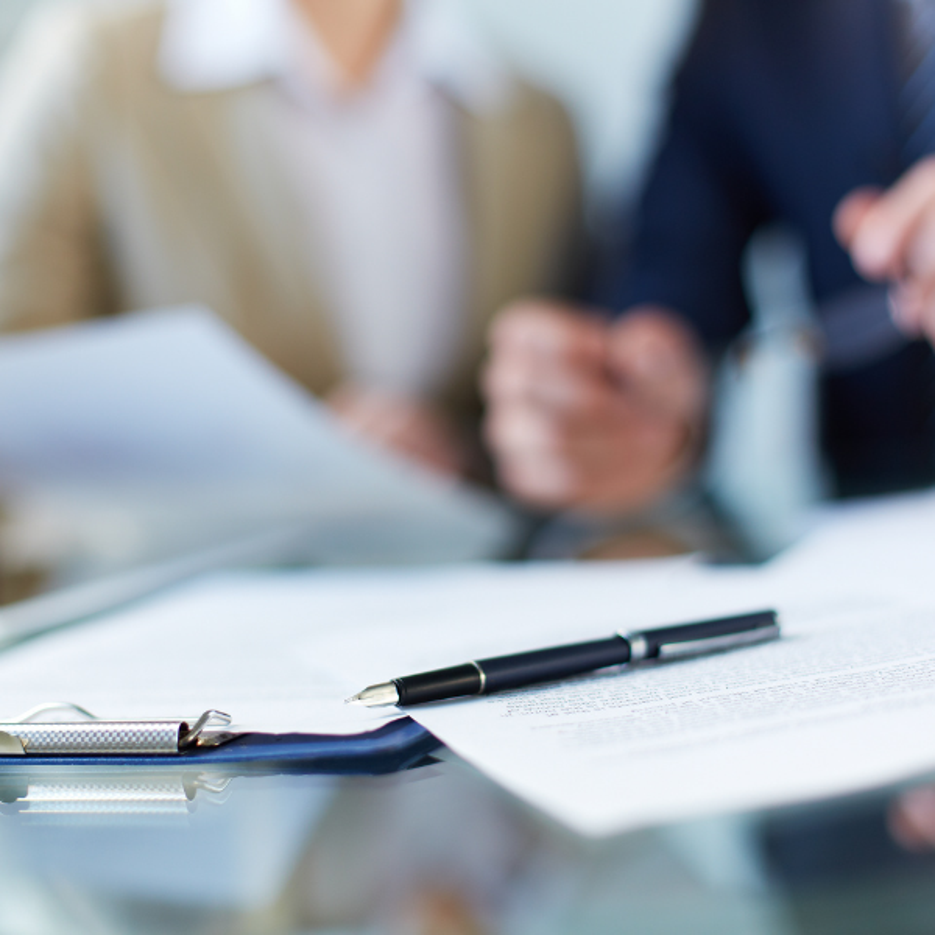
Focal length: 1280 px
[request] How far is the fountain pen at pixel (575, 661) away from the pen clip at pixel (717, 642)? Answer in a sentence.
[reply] The straight-line distance between the fountain pen at pixel (575, 661) and the pen clip at pixel (717, 642) is 5.5 cm.
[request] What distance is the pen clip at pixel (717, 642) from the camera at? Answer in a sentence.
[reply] The camera sees the pen clip at pixel (717, 642) at a depth of 40.8 cm.
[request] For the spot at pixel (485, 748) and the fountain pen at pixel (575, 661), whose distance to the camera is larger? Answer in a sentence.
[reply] For the spot at pixel (485, 748) versus the fountain pen at pixel (575, 661), the deeper object is the fountain pen at pixel (575, 661).
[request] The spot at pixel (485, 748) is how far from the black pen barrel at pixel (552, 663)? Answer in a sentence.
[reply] Measured point to point, the black pen barrel at pixel (552, 663) and the spot at pixel (485, 748) are 5.3 cm apart.
